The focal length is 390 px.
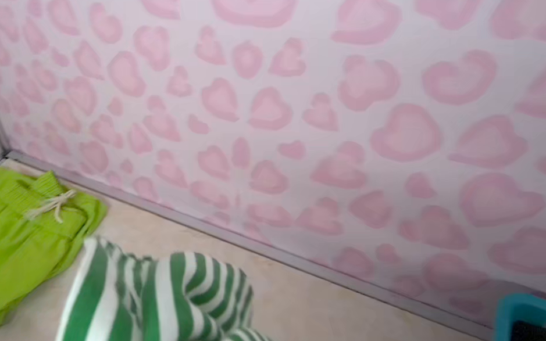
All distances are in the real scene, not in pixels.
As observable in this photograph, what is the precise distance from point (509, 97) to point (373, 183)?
15.5 centimetres

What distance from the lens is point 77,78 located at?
0.590 m

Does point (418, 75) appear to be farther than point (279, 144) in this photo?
No

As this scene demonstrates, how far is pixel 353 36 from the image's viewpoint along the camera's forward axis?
445 millimetres

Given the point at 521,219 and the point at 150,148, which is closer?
the point at 521,219

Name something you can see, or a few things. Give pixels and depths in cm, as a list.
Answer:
- lime-green shorts (7,250): 53.4 cm

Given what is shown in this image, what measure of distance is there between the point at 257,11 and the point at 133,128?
0.928ft

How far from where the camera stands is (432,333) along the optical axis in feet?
1.961

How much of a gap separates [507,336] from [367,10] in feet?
1.133

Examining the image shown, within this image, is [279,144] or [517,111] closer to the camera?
[517,111]

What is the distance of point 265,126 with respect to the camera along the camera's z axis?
21.15 inches

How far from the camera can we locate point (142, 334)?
8.7 centimetres

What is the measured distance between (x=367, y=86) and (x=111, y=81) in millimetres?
360

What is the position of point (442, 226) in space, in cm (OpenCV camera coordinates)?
(19.0, 6.4, 54.7)

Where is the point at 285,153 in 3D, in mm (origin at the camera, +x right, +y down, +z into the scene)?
(10, -21, 553)

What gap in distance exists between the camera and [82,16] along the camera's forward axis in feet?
1.699

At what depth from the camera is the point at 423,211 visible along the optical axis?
542 mm

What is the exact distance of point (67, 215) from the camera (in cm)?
59.9
